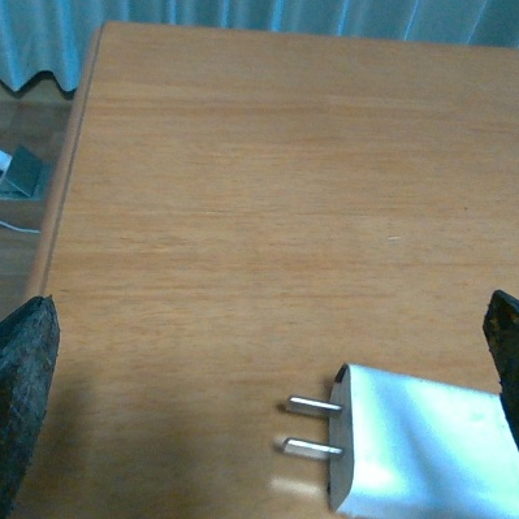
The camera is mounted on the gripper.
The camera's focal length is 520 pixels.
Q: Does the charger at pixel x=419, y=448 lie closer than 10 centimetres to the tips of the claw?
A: Yes.
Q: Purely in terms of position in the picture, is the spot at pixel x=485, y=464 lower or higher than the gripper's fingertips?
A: Lower.
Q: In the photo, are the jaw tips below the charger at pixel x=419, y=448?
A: No.
